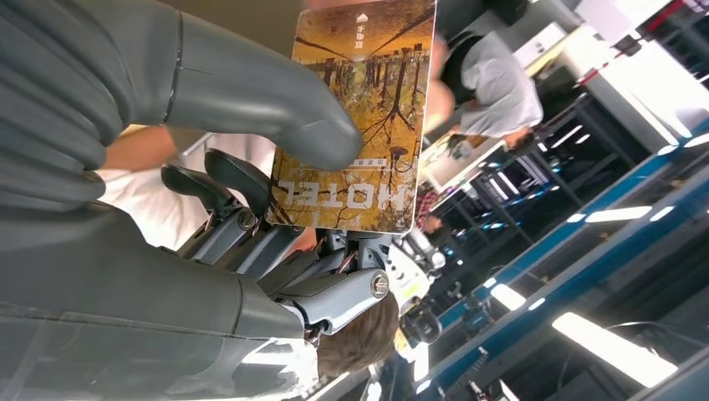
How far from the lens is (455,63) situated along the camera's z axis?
92.02 inches

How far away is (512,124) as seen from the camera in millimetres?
2329

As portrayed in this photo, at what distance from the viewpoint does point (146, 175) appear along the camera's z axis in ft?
1.966

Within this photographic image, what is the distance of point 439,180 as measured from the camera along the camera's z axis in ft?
9.708

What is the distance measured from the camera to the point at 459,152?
290.2cm
